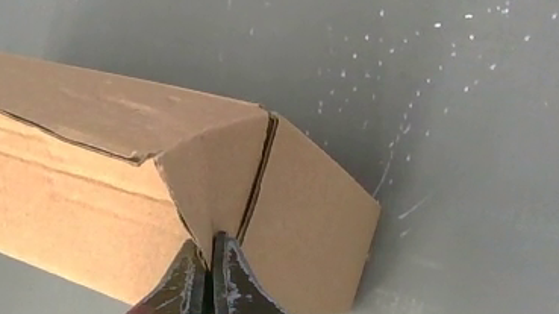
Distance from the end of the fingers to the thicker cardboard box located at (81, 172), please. 1.9 inches.
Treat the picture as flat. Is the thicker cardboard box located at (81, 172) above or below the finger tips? Above.
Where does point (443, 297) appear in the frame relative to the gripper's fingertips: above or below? Below.
